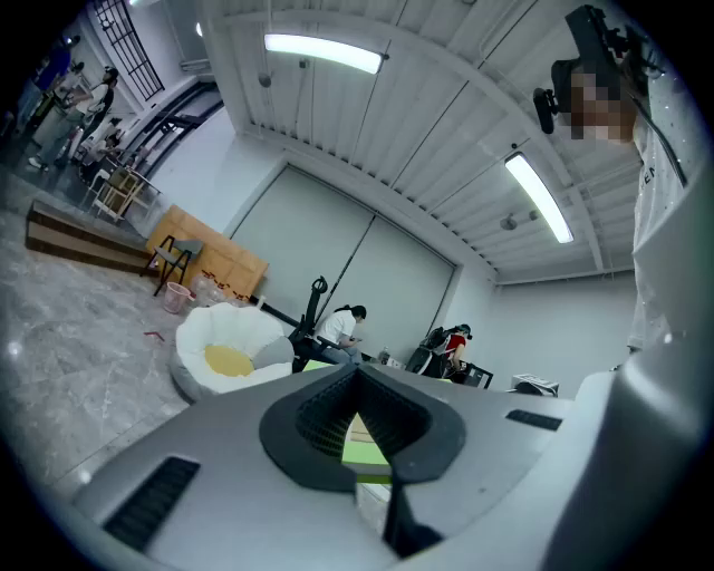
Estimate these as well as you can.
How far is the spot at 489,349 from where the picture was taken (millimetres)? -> Its depth is about 2350 millimetres.
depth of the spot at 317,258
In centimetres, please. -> 231.9 centimetres from the camera.
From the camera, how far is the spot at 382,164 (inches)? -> Around 79.6 inches.
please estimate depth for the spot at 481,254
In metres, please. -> It's roughly 2.615 metres from the lens.
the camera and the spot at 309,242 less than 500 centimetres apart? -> yes
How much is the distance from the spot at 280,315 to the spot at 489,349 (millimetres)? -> 3409 millimetres or so.
